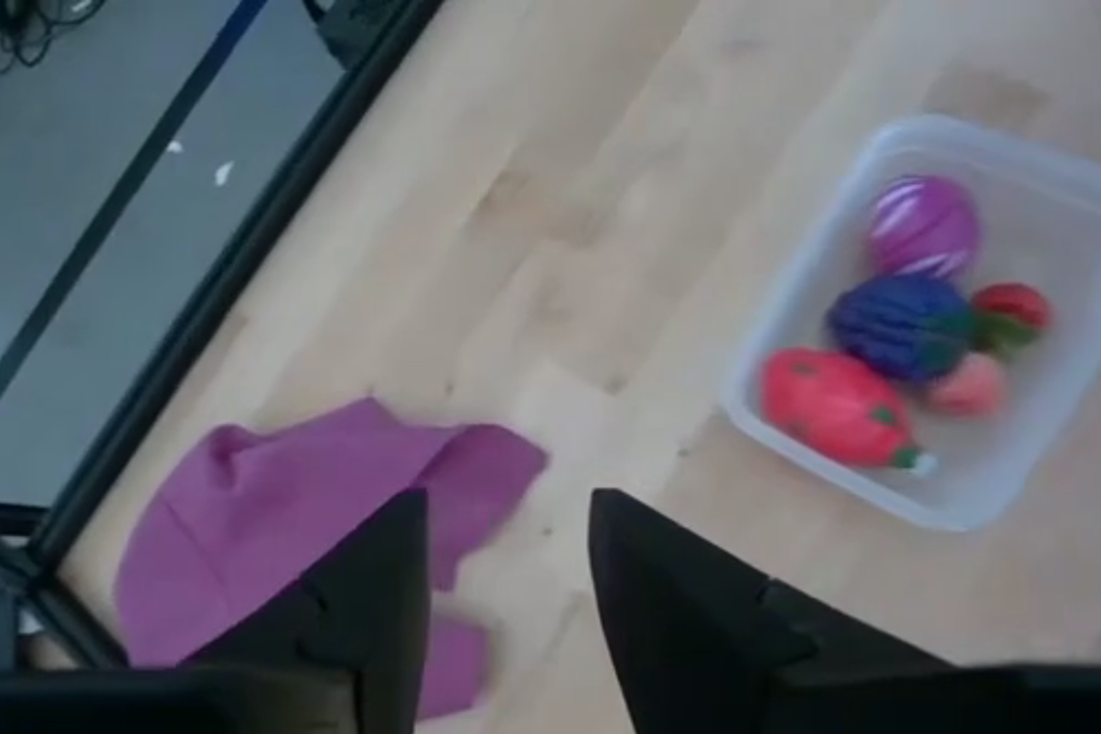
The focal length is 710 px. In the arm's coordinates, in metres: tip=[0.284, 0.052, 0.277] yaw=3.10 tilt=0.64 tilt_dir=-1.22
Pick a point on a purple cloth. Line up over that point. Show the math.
Purple cloth: at (313, 532)
Going straight down, the gripper lands at: (618, 562)
Gap right in the picture: about -0.167 m
Gap up in the picture: about 0.017 m
Picture right, in the arm's axes = (cos(yaw), sin(yaw)) = (cos(3.10), sin(3.10)) = (-0.999, 0.042)
Picture up, in the arm's axes = (-sin(yaw), cos(yaw)) = (-0.042, -0.999)
Move = gap right * picture right + gap up * picture up = -0.167 * (-0.999, 0.042) + 0.017 * (-0.042, -0.999) = (0.166, -0.024) m
New position = tip + move = (0.284, 0.052) + (0.166, -0.024) = (0.450, 0.028) m
Length of the move = sqrt(0.166^2 + (-0.024)^2) = 0.168 m
Lined up before moving (within 0.02 m)? 0.168 >= 0.02, so no
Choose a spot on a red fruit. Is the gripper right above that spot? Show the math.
Red fruit: at (833, 405)
Going straight down, the gripper lands at: (618, 562)
Gap right in the picture: about 0.102 m
Gap up in the picture: about 0.068 m
Picture right, in the arm's axes = (cos(yaw), sin(yaw)) = (cos(3.10), sin(3.10)) = (-0.999, 0.042)
Picture up, in the arm's axes = (-sin(yaw), cos(yaw)) = (-0.042, -0.999)
Move = gap right * picture right + gap up * picture up = 0.102 * (-0.999, 0.042) + 0.068 * (-0.042, -0.999) = (-0.105, -0.064) m
New position = tip + move = (0.284, 0.052) + (-0.105, -0.064) = (0.179, -0.012) m
Length of the move = sqrt((-0.105)^2 + (-0.064)^2) = 0.123 m
Lined up (within 0.02 m)? 0.123 >= 0.02, so no
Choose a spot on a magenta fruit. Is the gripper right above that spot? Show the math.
Magenta fruit: at (919, 225)
Going straight down, the gripper lands at: (618, 562)
Gap right in the picture: about 0.148 m
Gap up in the picture: about 0.149 m
Picture right, in the arm's axes = (cos(yaw), sin(yaw)) = (cos(3.10), sin(3.10)) = (-0.999, 0.042)
Picture up, in the arm's axes = (-sin(yaw), cos(yaw)) = (-0.042, -0.999)
Move = gap right * picture right + gap up * picture up = 0.148 * (-0.999, 0.042) + 0.149 * (-0.042, -0.999) = (-0.154, -0.143) m
New position = tip + move = (0.284, 0.052) + (-0.154, -0.143) = (0.130, -0.091) m
Length of the move = sqrt((-0.154)^2 + (-0.143)^2) = 0.210 m
Lined up (within 0.02 m)? 0.210 >= 0.02, so no
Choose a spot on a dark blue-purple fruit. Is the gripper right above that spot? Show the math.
Dark blue-purple fruit: at (906, 324)
Going straight down, the gripper lands at: (618, 562)
Gap right in the picture: about 0.136 m
Gap up in the picture: about 0.103 m
Picture right, in the arm's axes = (cos(yaw), sin(yaw)) = (cos(3.10), sin(3.10)) = (-0.999, 0.042)
Picture up, in the arm's axes = (-sin(yaw), cos(yaw)) = (-0.042, -0.999)
Move = gap right * picture right + gap up * picture up = 0.136 * (-0.999, 0.042) + 0.103 * (-0.042, -0.999) = (-0.140, -0.097) m
New position = tip + move = (0.284, 0.052) + (-0.140, -0.097) = (0.144, -0.045) m
Length of the move = sqrt((-0.140)^2 + (-0.097)^2) = 0.170 m
Lined up (within 0.02 m)? 0.170 >= 0.02, so no
